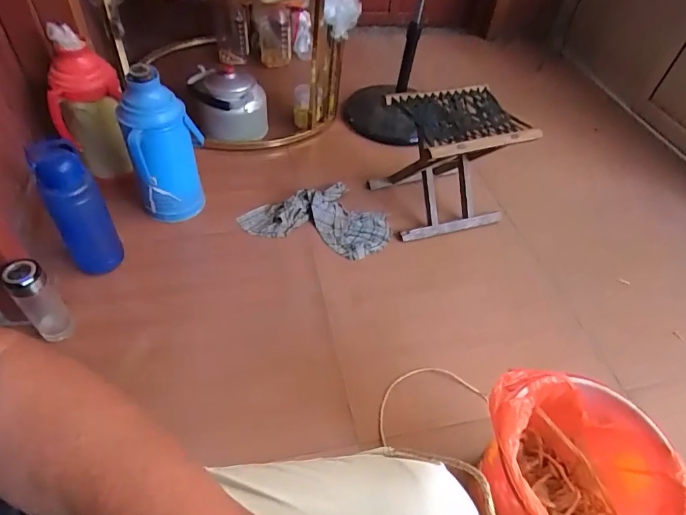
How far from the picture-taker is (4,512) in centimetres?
33.4

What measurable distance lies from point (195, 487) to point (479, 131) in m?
1.017

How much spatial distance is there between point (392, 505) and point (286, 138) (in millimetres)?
1236

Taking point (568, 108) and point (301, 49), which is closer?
point (568, 108)

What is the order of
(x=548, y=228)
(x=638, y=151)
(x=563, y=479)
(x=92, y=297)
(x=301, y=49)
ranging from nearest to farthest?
(x=563, y=479) → (x=92, y=297) → (x=548, y=228) → (x=638, y=151) → (x=301, y=49)

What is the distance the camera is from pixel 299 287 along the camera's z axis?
110.8 cm

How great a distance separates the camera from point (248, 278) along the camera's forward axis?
44.00 inches

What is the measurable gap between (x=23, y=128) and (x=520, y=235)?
1299 mm

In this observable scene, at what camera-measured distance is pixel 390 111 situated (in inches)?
59.75

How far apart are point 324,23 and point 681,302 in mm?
1225

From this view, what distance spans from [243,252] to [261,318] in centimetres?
18.3

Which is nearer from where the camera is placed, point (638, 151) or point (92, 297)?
point (92, 297)

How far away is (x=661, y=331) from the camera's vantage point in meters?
1.080

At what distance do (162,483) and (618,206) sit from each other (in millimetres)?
1592

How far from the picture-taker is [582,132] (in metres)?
1.607

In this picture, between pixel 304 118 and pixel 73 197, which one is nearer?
pixel 73 197

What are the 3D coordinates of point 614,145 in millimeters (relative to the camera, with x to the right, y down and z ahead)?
(975, -400, 1588)

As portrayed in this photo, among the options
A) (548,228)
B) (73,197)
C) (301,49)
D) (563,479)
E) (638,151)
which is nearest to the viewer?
(563,479)

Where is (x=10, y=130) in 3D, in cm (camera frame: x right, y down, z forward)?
(-79.7, -30.4, 106.2)

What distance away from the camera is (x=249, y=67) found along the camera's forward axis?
1695 millimetres

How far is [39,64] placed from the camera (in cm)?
98.6

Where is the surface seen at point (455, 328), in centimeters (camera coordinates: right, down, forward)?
(26.9, 17.1, 106.0)

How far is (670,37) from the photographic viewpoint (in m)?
1.587
